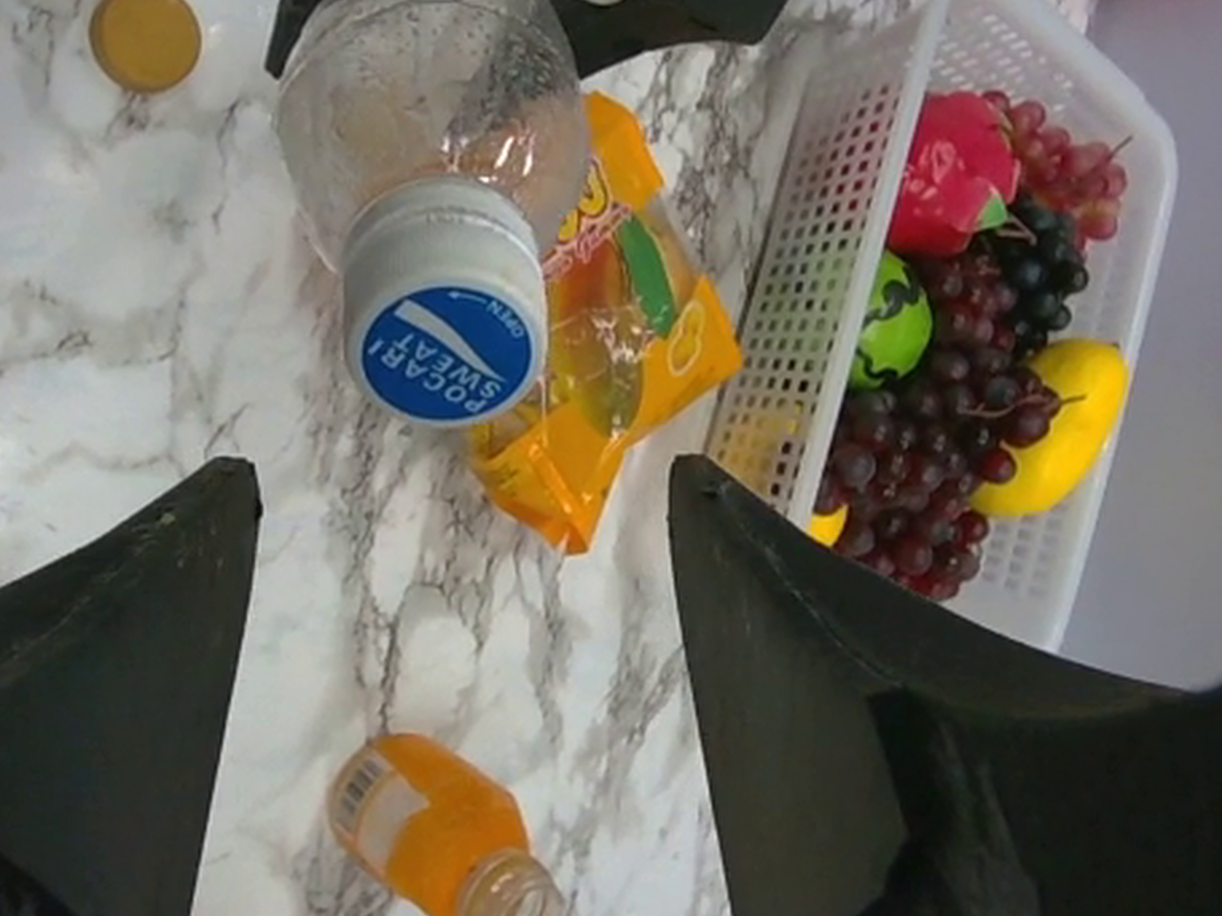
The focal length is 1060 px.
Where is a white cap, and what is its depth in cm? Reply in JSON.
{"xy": [444, 269], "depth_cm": 14.1}
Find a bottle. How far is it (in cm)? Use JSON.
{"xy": [431, 828], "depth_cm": 42.9}
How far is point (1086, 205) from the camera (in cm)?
62.3
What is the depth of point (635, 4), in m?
0.21
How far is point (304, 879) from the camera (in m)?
0.48
